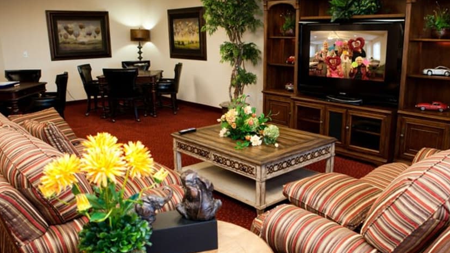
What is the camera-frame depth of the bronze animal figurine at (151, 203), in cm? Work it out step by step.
Opposite edges: (167, 186), (143, 219)
Actual size parallel to the image plane ≈ 16.1 cm
Apparent size = √((167 - 143)² + (219 - 186)²) = 41 px
Focal length ≈ 400 px
Distance from the camera = focal length × actual size / apparent size = 400 × 16.1 / 41 = 157.1 cm
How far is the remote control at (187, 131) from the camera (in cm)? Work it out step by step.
Opposite edges: (178, 133), (196, 129)
Actual size parallel to the image plane ≈ 18.7 cm
Apparent size = √((196 - 178)² + (133 - 129)²) = 18 px
Distance from the camera = focal length × actual size / apparent size = 400 × 18.7 / 18 = 415.6 cm
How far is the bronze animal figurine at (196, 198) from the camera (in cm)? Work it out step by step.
Opposite edges: (191, 169), (191, 220)
Actual size parallel to the image plane ≈ 20.5 cm
Apparent size = 220 - 169 = 51 px
Distance from the camera = focal length × actual size / apparent size = 400 × 20.5 / 51 = 160.8 cm
